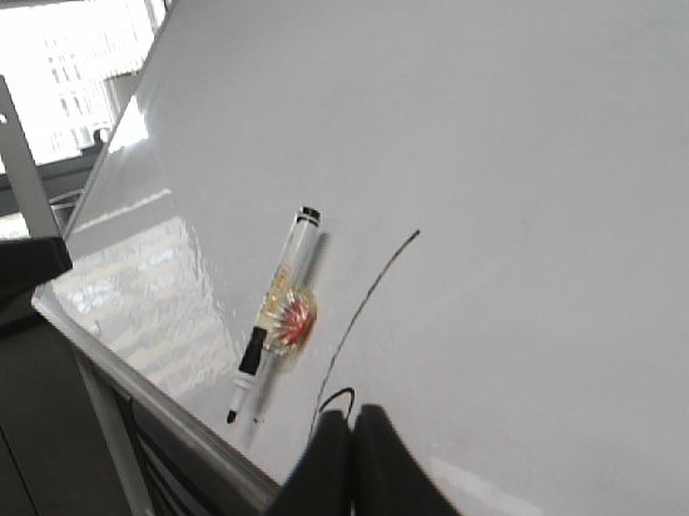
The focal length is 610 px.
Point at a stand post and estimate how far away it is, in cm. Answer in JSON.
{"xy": [23, 162], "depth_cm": 74.6}
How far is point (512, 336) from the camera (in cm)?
27.9
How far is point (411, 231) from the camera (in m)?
0.36
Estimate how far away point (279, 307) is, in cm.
39.0
